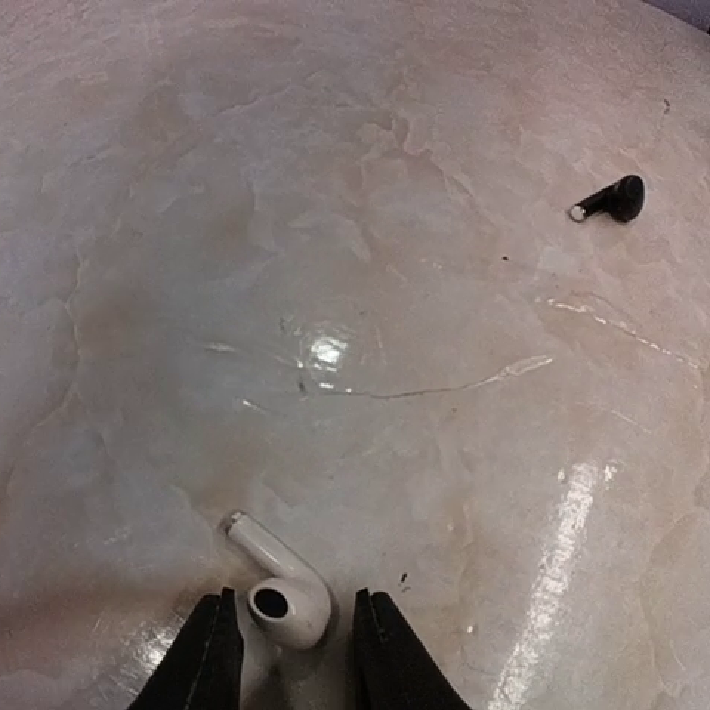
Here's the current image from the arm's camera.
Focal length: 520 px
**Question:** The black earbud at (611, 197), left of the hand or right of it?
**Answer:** Right

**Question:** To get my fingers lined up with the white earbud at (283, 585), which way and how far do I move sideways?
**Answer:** Left 0.2 centimetres

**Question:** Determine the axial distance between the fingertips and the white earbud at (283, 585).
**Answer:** About 0.5 centimetres

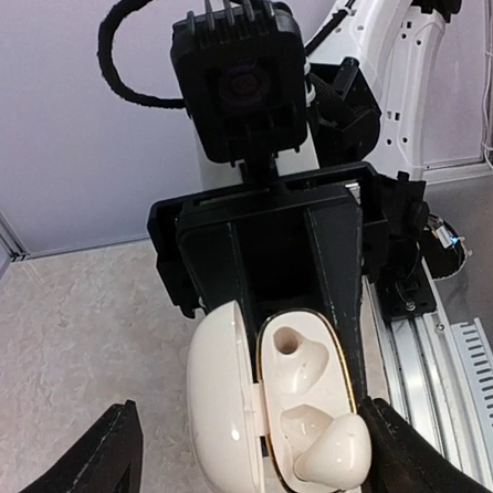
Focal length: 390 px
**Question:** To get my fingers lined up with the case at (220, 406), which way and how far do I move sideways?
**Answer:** Left 0.6 centimetres

